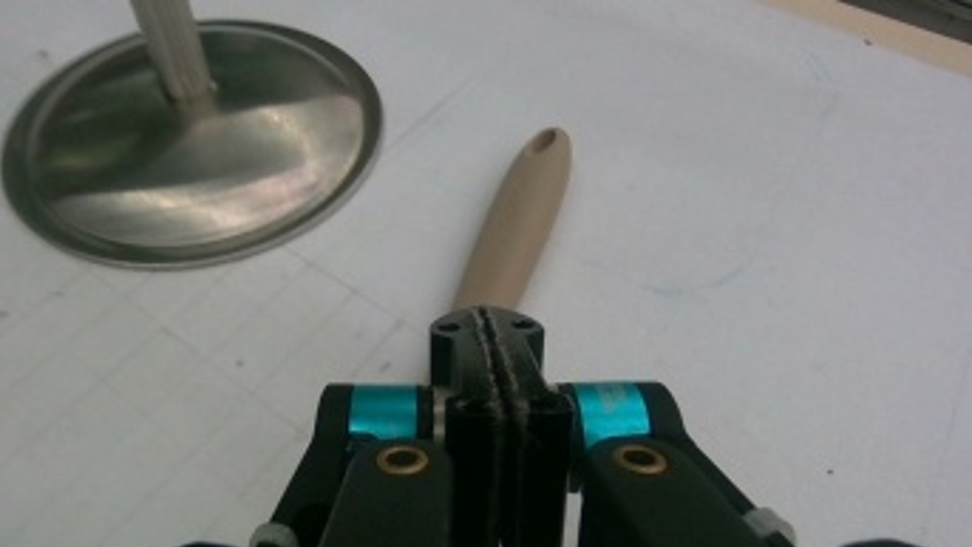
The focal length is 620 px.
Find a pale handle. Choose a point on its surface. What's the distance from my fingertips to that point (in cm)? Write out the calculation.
Where the fingertips would meet: at (464, 375), depth ≈ 11.2 cm
Pale handle: at (177, 60), depth ≈ 21.7 cm
Ahead = object depth − fingertip depth = 21.7 − 11.2 = 10.5 cm
Right of the fingertips ≈ -9.3 cm
Down from the fingertips ≈ -10.5 cm
Total distance = √(ahead² + right² + down²) = √(10.5² + (-9.3)² + (-10.5)²) = 17.5 cm
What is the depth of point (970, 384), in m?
0.188
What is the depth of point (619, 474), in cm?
6.6
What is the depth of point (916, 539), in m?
0.162
